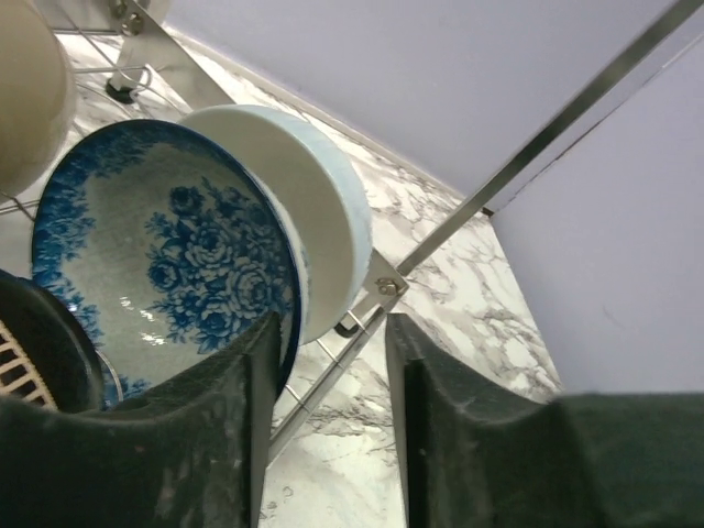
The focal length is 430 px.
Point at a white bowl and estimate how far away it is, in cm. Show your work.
Pixel: (311, 176)
Endpoints: (244, 106), (353, 299)
Size in the image = √((353 − 244)² + (299 − 106)²) = 222 px
Physical size ≈ 9.3 cm
Depth = focal length × physical size / size in the image = 430 × 9.3 / 222 = 18.0 cm
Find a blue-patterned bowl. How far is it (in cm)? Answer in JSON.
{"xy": [162, 244], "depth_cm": 17.9}
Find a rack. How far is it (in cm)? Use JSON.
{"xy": [150, 54], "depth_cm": 30.9}
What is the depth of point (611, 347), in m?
0.517
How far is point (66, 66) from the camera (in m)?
0.173
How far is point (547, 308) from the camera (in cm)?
59.6
